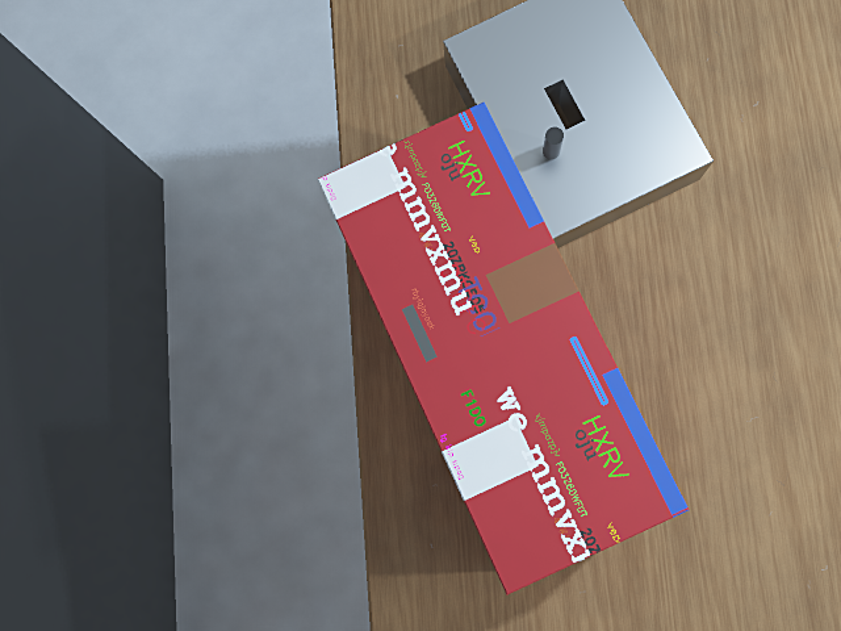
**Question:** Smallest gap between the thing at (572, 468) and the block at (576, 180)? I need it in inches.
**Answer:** 0.3 in.

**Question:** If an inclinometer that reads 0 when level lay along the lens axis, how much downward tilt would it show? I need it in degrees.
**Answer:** 80°.

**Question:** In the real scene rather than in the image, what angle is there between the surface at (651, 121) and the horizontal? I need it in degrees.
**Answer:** 0°.

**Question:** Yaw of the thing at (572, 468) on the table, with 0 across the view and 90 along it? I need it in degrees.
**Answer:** 65°.

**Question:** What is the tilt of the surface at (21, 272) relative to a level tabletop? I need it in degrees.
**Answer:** 90°.

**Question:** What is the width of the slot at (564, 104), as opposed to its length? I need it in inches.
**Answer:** 0.6 in.

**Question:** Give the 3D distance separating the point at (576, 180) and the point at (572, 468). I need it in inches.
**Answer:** 7.9 in.

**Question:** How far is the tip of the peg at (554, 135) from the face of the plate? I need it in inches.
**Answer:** 1.1 in.

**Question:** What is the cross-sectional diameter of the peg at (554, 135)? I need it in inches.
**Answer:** 0.5 in.

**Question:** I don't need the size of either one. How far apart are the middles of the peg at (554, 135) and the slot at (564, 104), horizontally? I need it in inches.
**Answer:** 1.3 in.

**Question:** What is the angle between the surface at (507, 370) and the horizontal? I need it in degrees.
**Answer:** 0°.

